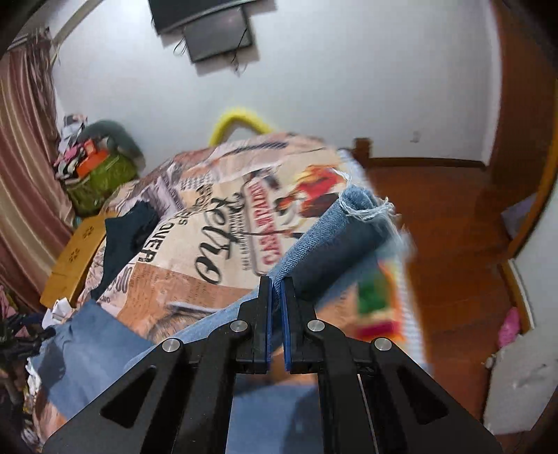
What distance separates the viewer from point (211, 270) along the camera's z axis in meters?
0.411

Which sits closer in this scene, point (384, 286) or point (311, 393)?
point (311, 393)

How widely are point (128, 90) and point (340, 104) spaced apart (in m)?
1.522

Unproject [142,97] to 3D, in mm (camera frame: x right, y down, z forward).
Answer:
(-941, -971, 1130)

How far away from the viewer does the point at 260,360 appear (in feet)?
0.213

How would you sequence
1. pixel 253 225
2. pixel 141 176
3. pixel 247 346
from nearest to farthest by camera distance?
1. pixel 247 346
2. pixel 253 225
3. pixel 141 176

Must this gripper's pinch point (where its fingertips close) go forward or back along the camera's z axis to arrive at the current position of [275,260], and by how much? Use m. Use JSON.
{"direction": "forward", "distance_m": 0.294}

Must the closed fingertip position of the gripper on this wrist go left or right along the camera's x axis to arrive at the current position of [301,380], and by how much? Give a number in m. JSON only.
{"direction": "right", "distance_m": 0.033}

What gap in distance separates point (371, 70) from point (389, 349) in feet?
4.866

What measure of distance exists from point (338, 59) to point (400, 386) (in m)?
1.445

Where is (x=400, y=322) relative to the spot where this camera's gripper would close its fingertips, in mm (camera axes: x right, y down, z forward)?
(193, 101, 135)

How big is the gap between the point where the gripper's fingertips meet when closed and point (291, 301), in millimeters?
36

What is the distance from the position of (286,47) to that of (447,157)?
150.3cm

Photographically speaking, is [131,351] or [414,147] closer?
[131,351]

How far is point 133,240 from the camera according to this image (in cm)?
54.8

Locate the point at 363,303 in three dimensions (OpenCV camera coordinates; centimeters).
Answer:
(13.8, 10.8, 29.4)

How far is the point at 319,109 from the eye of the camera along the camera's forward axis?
120.2 cm

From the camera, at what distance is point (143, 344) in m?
0.275

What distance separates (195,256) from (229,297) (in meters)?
0.111

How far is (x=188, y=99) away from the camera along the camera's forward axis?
1.174 meters

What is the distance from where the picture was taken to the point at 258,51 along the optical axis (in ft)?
3.094

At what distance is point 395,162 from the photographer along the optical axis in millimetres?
1378

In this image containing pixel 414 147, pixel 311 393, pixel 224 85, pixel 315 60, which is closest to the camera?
pixel 311 393

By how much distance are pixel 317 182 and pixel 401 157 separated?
132.0 centimetres

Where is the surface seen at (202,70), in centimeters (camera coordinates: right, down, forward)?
(-44.0, -102.1, 103.1)

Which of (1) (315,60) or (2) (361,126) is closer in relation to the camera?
(1) (315,60)

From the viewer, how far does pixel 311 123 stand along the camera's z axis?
128.2 centimetres
